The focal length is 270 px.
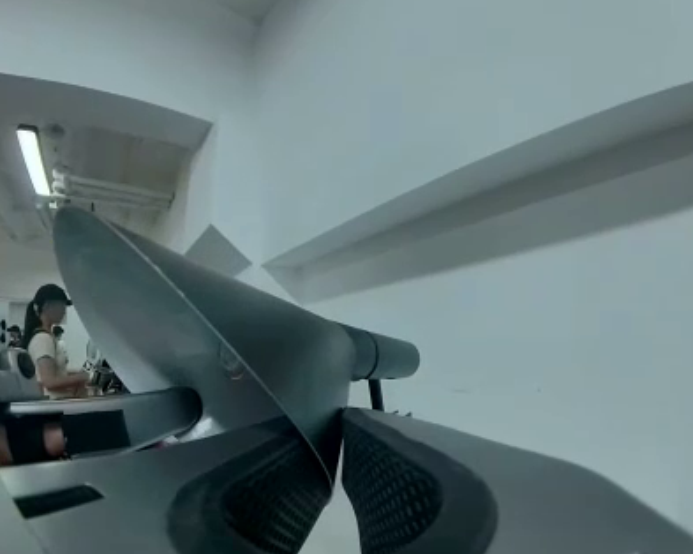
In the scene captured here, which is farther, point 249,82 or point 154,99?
point 249,82

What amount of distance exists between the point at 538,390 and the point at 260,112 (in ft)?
4.545

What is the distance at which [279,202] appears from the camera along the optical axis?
0.866m

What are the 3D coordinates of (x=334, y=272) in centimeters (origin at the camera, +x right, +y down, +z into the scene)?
(-4.1, -1.5, 88.7)

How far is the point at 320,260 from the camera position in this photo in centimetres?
94.1

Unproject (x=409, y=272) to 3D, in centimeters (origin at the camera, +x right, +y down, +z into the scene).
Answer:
(16.6, -1.2, 68.7)

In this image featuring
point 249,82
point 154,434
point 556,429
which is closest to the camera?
point 154,434

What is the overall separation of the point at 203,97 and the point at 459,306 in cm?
130.1

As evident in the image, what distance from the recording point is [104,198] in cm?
223.6

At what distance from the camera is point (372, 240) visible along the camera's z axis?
777mm

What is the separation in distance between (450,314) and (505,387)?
8.01 inches

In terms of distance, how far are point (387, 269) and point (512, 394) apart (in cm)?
44.1

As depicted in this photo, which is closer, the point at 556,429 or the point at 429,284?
the point at 556,429

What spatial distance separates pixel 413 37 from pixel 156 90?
3.325ft

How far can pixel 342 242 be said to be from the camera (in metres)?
0.807

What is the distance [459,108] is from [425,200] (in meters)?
0.204

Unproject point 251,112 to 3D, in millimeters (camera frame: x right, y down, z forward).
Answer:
(-423, -737, 1040)

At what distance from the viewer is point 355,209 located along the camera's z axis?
62.2cm

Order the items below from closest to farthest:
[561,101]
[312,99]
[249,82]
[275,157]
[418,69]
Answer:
[561,101] < [418,69] < [312,99] < [275,157] < [249,82]

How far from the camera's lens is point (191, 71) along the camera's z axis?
0.937 meters

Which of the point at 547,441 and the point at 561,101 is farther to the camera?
the point at 547,441

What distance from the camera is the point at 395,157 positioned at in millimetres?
546

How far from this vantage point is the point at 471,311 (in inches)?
22.34
